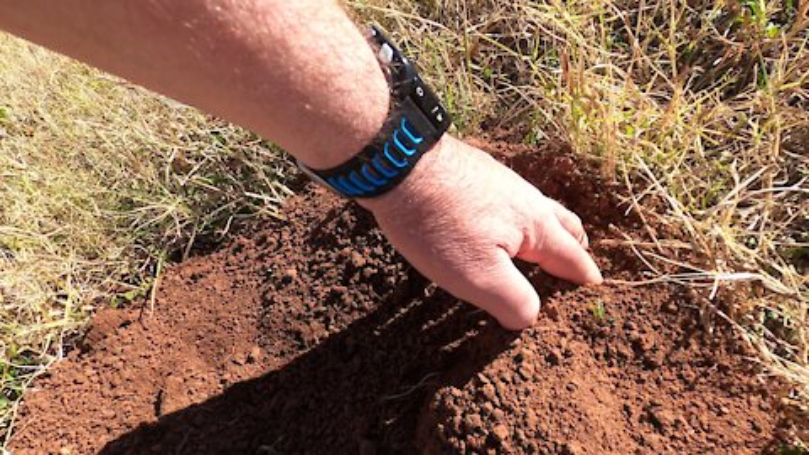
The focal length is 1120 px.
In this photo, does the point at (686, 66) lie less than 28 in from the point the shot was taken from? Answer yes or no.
no
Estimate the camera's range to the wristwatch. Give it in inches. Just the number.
25.2
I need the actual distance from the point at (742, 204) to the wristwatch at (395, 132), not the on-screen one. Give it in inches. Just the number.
12.4
